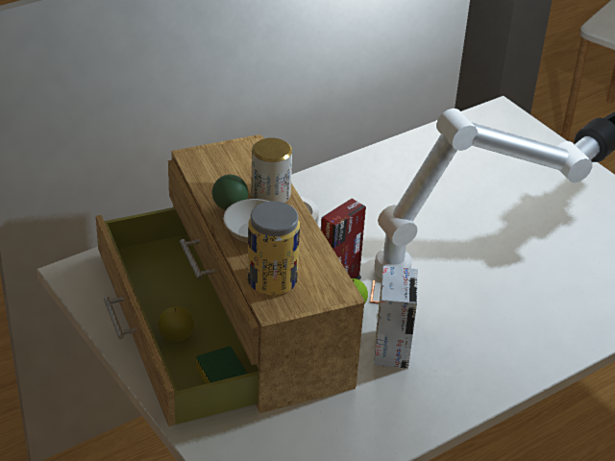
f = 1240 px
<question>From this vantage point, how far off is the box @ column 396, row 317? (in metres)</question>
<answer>About 2.20 m.</answer>
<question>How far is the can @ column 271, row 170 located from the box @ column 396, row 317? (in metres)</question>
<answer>Around 0.35 m.</answer>
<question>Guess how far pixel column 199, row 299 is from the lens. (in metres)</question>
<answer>2.38 m.</answer>
